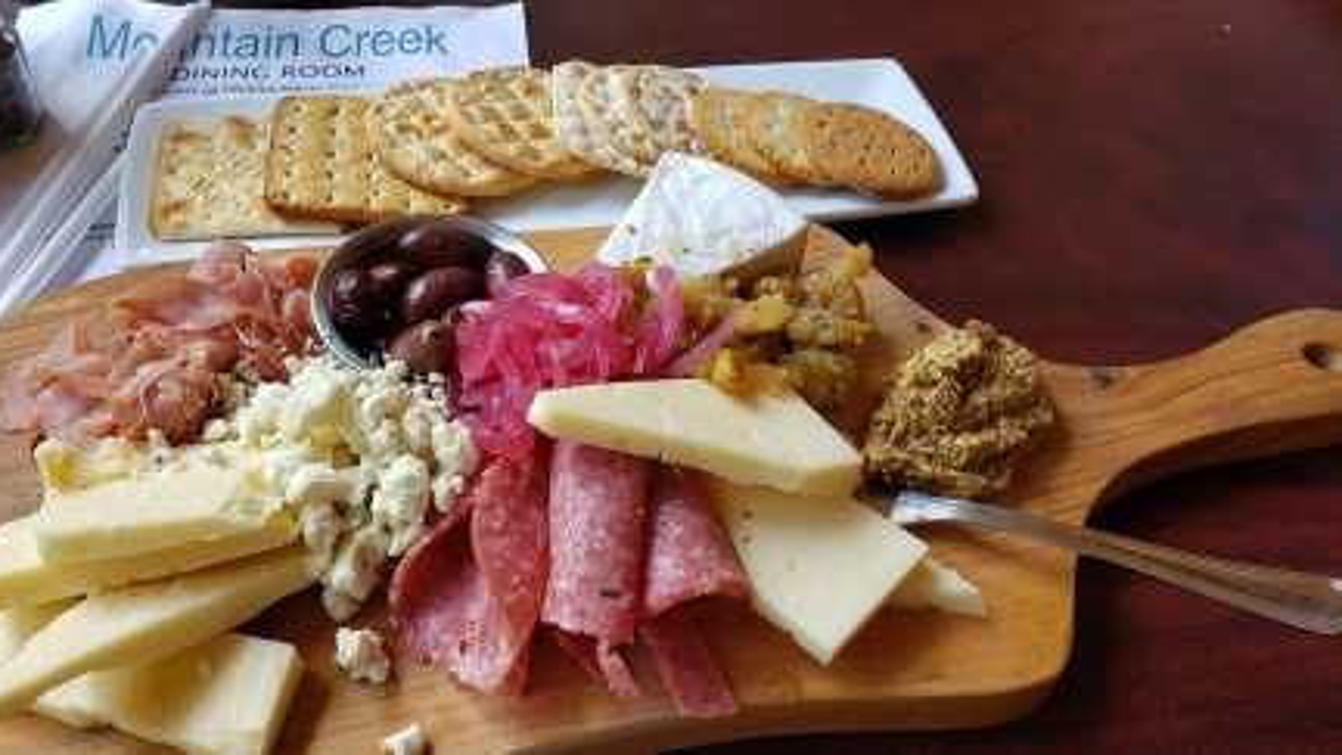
Query: Which one is closer up, the olive bowl at pixel x=380, y=247 or the white cheese slice at pixel x=132, y=632?
Result: The white cheese slice is nearer the lens.
Query: Is pixel x=368, y=498 less than 900 mm away from where the picture was taken?
Result: Yes
Query: depth of pixel x=1247, y=287
Result: Its depth is about 588 mm.
